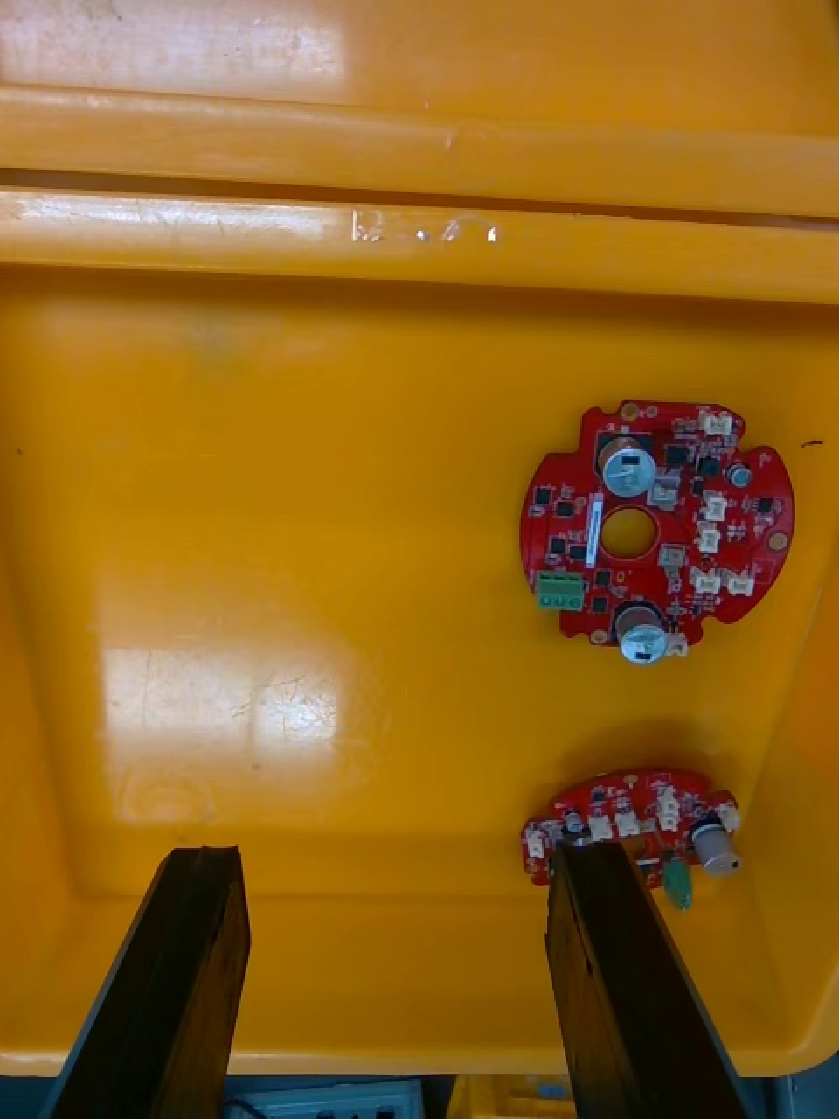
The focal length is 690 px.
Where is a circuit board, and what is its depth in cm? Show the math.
Pixel: (721, 527)
Edges: (520, 532), (792, 532)
Size in pixels = 792 - 520 = 272 px
Real size ≈ 9.2 cm
Depth = focal length * real size / size in pixels = 690 * 9.2 / 272 = 23.3 cm
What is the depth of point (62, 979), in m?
0.286
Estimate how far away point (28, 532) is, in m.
0.243
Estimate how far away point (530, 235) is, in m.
0.148
